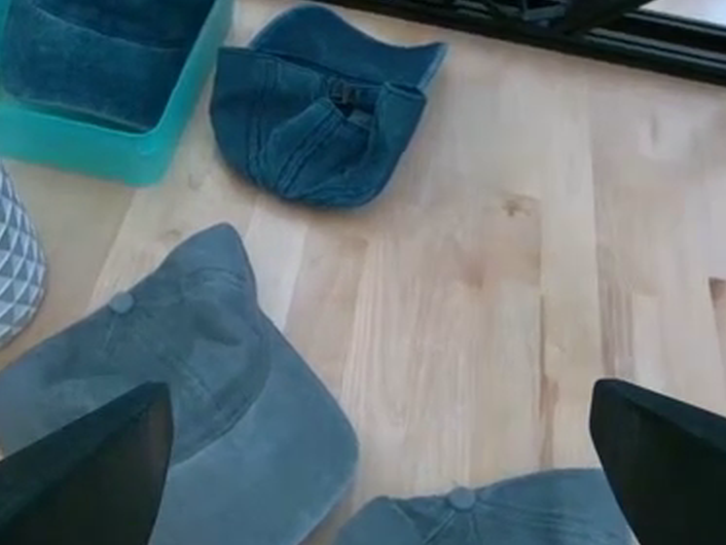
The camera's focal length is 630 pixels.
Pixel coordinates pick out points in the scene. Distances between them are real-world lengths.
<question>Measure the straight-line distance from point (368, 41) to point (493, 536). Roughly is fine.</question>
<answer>46 centimeters</answer>
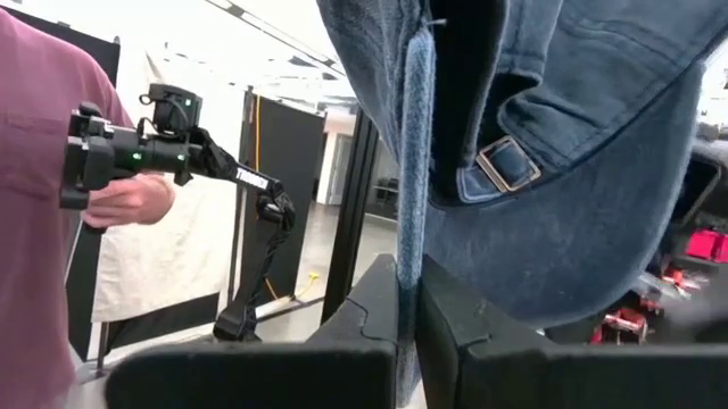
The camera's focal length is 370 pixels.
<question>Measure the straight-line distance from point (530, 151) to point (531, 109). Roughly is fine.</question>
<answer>2 centimeters</answer>
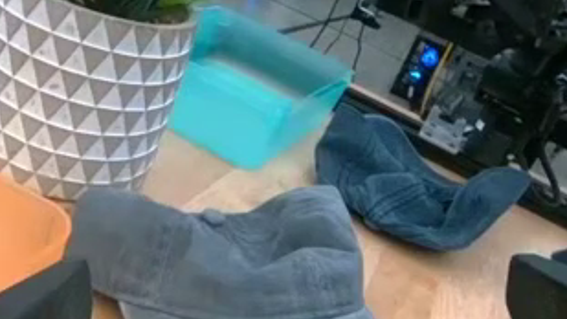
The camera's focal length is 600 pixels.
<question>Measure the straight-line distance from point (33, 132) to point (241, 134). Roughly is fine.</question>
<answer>20 centimeters</answer>
